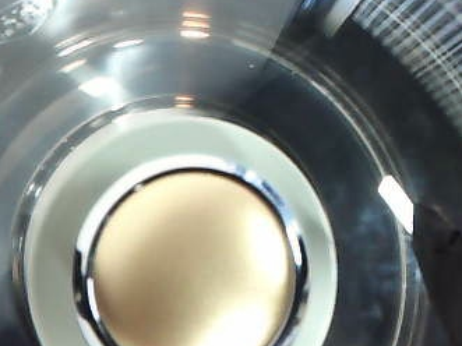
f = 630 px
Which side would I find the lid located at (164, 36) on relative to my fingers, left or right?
left

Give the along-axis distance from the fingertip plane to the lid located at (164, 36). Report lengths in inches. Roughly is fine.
around 4 in

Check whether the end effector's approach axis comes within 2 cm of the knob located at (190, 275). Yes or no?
yes

